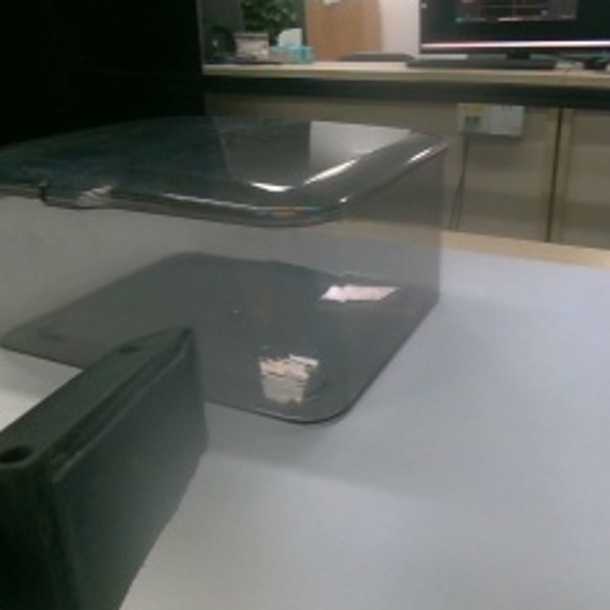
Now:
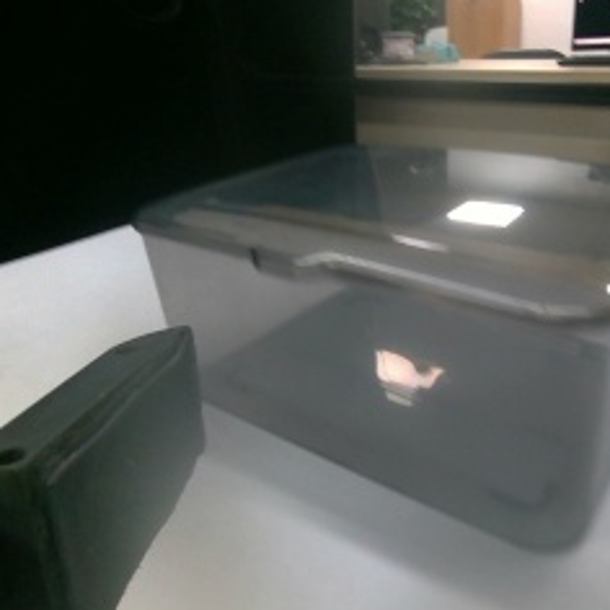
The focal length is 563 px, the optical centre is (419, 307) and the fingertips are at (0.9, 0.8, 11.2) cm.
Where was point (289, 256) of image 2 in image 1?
[73, 189]
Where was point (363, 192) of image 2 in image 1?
[158, 148]
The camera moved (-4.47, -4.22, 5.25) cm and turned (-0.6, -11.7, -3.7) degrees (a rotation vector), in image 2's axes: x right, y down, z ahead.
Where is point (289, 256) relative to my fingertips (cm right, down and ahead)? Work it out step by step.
In image 1: (73, 189)
Lens distortion: small
Without the rotation = (73, 189) rotated by (0.6, 11.7, 3.7) degrees = (222, 178)
Parallax in y = 178 - 256 = -78 px
Pixels from centre = 178 - 307 = -129 px
Depth = (focal length * move down - pixels from centre * move ahead) / parallax = (563 * (-4.22) - (-129) * 5.25) / (-78) = (-2375.86 - (-677.25)) / (-78) = -1698.61 / (-78) = 21.8 cm
Right of the camera = (x - centre x) * depth / focal length = (289 - 419) * 21.8 / 563 = -5.0 cm
Down from the camera = (y - centre y) * depth / focal length = (256 - 307) * 21.8 / 563 = -2.0 cm
From the fingertips = (right, down, depth) - fingertips = (-5.0, -2.0, 21.8) - (0.9, 0.8, 11.2) = (-5.9, -2.8, 10.6) cm
If I closed now, would that point be between the fingertips? no
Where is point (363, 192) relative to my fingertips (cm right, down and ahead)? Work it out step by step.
In image 1: (158, 148)
Lens distortion: small
Without the rotation = (158, 148) rotated by (0.6, 11.7, 3.7) degrees = (297, 141)
Parallax in x = 297 - 363 = -66 px
Pixels from centre = 297 - 419 = -122 px
Depth = (focal length * move right - pixels from centre * move ahead) / parallax = (563 * (-4.47) - (-122) * 5.25) / (-66) = (-2516.61 - (-640.5)) / (-66) = -1876.11 / (-66) = 28.4 cm
Right of the camera = (x - centre x) * depth / focal length = (363 - 419) * 28.4 / 563 = -2.8 cm
Down from the camera = (y - centre y) * depth / focal length = (192 - 307) * 28.4 / 563 = -5.8 cm
From the fingertips = (right, down, depth) - fingertips = (-2.8, -5.8, 28.4) - (0.9, 0.8, 11.2) = (-3.7, -6.6, 17.2) cm
If I closed now, would that point be between the fingertips? no
